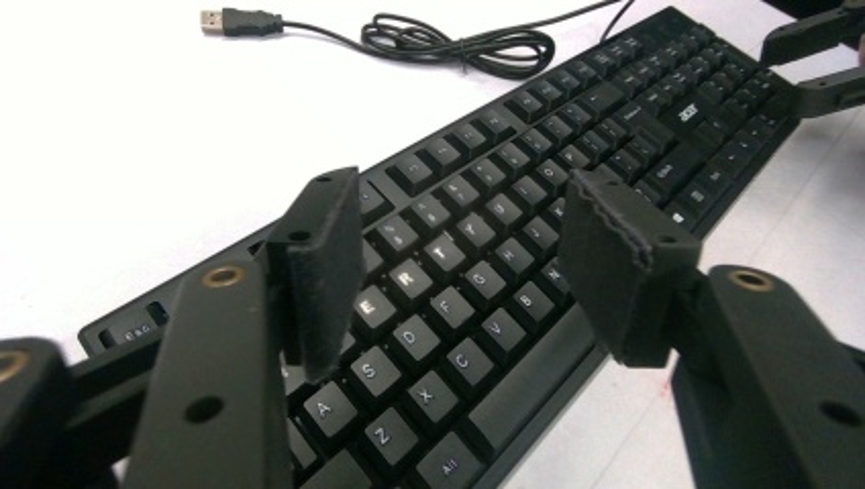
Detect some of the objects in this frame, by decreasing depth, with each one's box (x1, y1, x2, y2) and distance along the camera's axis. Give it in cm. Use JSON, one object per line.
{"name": "black USB cable", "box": [202, 0, 622, 79], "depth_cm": 31.0}
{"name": "black computer keyboard", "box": [80, 8, 798, 487], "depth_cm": 16.7}

